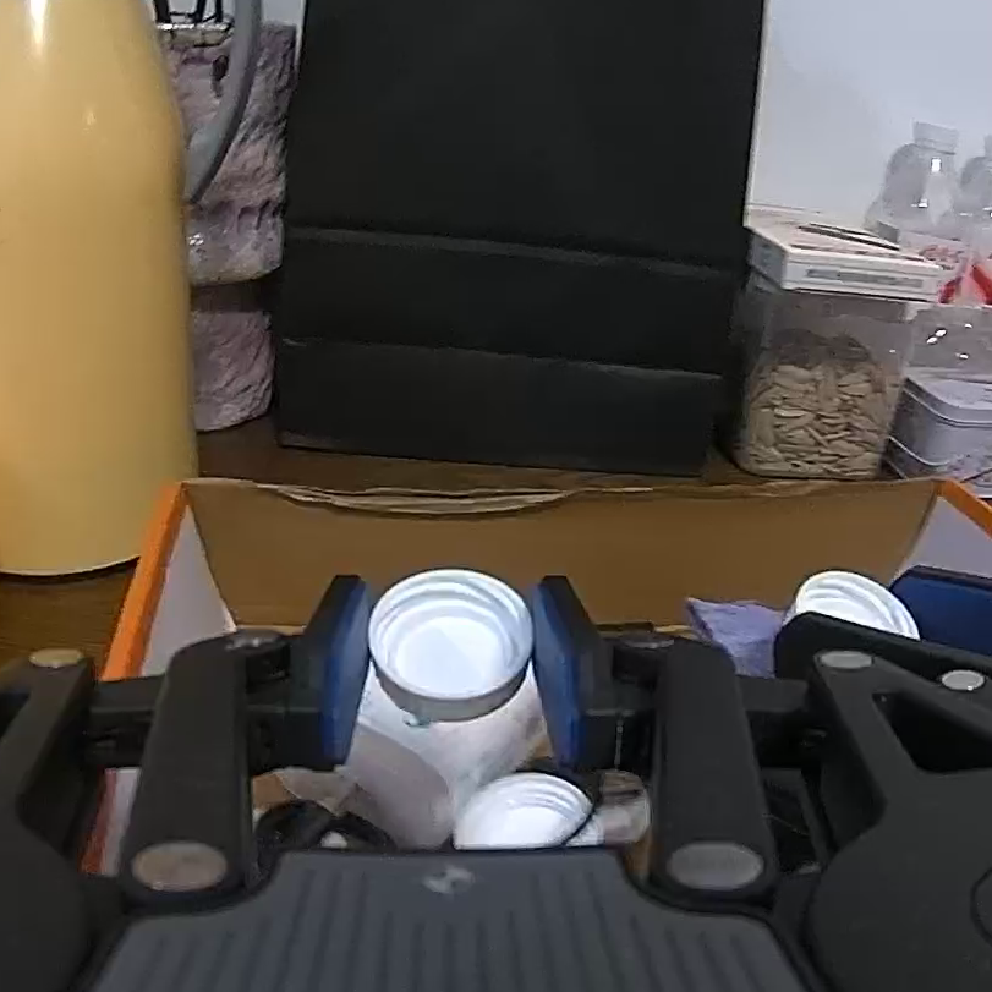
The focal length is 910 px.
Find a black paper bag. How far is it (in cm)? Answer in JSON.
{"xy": [521, 186], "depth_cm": 48.2}
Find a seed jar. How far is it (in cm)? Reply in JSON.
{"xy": [816, 384], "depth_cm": 50.2}
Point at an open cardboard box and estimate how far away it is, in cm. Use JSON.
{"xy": [558, 524], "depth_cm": 34.2}
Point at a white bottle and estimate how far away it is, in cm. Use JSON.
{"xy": [449, 632], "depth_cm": 14.6}
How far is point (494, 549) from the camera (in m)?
0.342
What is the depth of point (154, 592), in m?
0.254
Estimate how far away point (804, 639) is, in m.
0.159
